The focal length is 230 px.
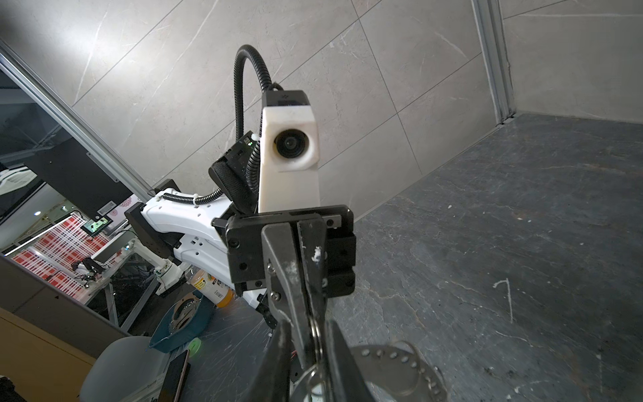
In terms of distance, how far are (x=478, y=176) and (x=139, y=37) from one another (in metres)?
0.88

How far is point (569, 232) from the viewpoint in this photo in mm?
361

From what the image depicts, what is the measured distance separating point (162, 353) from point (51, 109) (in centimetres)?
77.1

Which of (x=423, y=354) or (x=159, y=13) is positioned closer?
(x=423, y=354)

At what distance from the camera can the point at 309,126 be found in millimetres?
130

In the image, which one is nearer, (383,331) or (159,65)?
(383,331)

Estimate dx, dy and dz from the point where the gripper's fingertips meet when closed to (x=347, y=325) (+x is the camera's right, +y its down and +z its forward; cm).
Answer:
(8.5, 19.1, 37.3)

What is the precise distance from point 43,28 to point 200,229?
0.64 m

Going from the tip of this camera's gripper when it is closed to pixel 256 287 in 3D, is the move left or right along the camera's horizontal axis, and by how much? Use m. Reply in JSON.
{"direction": "left", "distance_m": 0.042}

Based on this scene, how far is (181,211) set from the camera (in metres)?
0.35

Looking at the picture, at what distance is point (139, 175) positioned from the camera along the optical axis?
66.5cm

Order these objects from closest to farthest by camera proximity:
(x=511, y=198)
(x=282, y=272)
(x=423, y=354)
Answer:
(x=282, y=272)
(x=423, y=354)
(x=511, y=198)

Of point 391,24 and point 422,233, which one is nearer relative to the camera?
point 422,233

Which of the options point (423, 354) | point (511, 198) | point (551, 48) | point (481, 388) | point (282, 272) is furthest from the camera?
point (551, 48)

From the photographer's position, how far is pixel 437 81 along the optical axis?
0.65 meters

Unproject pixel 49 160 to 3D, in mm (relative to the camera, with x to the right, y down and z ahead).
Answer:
(-762, -115, 667)

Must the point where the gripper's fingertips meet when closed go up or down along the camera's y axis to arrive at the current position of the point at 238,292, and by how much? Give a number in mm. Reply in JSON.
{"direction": "down", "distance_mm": 20}

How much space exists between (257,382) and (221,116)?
0.67 meters

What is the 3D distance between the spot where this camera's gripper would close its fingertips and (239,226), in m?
0.09

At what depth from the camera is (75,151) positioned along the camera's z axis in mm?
703

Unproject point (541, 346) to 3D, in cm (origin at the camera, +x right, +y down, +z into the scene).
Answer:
(30.3, 17.4, 29.1)

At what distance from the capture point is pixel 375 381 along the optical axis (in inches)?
3.72

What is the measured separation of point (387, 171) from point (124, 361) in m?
1.20

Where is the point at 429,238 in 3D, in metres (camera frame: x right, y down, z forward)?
(0.273, 0.078, 0.504)

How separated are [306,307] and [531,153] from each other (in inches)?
26.19

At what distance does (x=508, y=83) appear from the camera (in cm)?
64.4

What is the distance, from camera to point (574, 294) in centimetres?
30.7
